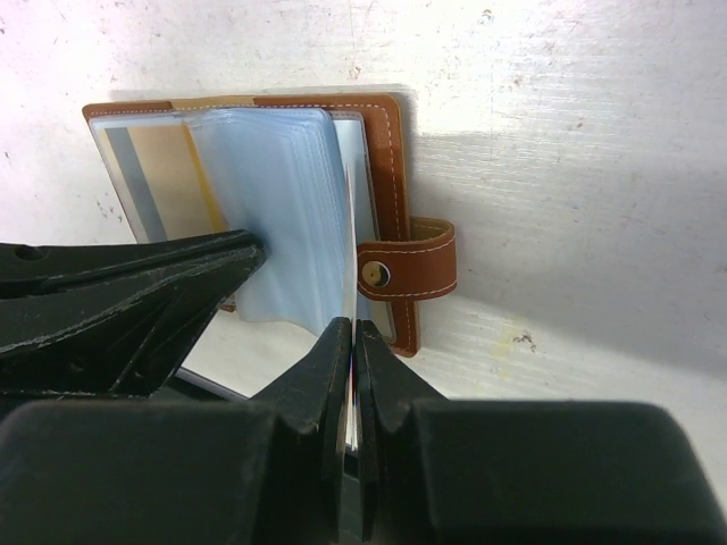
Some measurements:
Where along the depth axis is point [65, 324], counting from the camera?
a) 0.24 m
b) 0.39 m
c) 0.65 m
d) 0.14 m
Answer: d) 0.14 m
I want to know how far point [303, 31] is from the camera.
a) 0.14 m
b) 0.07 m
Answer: a) 0.14 m
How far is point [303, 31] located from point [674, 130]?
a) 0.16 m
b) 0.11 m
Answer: b) 0.11 m
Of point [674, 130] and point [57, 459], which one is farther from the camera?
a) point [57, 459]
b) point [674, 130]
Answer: b) point [674, 130]
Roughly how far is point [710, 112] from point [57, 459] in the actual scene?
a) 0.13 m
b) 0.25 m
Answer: a) 0.13 m
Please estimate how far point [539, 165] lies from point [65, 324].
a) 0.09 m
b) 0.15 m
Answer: b) 0.15 m
